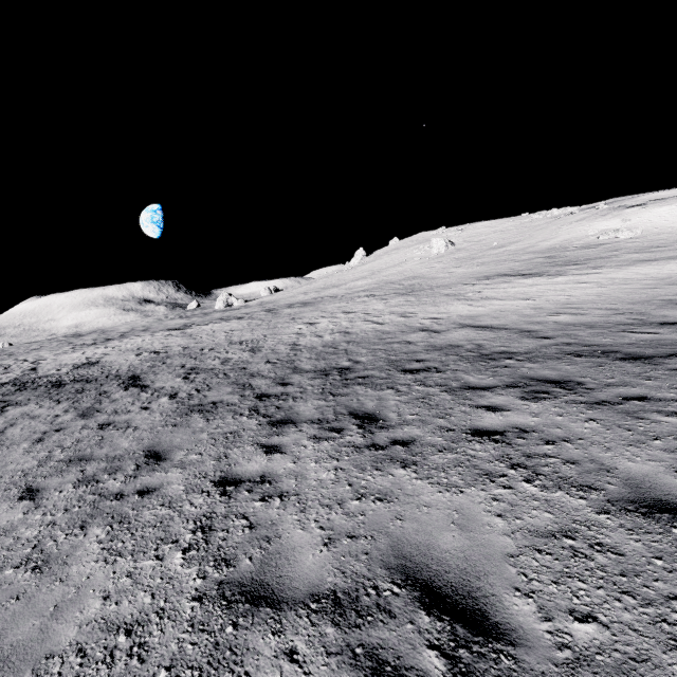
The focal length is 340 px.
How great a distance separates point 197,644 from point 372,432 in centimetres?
386

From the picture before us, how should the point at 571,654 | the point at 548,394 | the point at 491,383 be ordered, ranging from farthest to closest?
the point at 491,383, the point at 548,394, the point at 571,654

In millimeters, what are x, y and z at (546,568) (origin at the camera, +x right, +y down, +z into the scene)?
(1823, 2018, 2969)

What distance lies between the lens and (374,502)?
418 centimetres

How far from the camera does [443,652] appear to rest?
2.45 meters

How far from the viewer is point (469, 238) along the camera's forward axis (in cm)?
5141

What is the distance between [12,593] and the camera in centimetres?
362

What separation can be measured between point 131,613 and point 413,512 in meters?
2.95

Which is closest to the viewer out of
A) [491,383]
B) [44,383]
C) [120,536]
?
[120,536]

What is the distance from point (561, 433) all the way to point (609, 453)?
0.70m

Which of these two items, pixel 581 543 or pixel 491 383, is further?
pixel 491 383

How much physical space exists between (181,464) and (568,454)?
6.08 m

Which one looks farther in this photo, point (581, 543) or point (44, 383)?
point (44, 383)

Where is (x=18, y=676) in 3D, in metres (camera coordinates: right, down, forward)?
(-2.59, 2.73, 2.74)

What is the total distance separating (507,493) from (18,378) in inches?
1046

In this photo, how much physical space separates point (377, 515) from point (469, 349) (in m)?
7.94

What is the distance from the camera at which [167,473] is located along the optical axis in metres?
5.75

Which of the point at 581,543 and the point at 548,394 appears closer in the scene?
the point at 581,543

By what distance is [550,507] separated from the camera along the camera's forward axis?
12.0 ft

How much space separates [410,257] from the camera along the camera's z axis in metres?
53.2

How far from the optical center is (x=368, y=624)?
8.93 feet

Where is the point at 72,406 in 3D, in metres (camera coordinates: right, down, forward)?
(-8.91, 2.28, 11.34)

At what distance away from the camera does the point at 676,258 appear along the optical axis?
65.3 ft
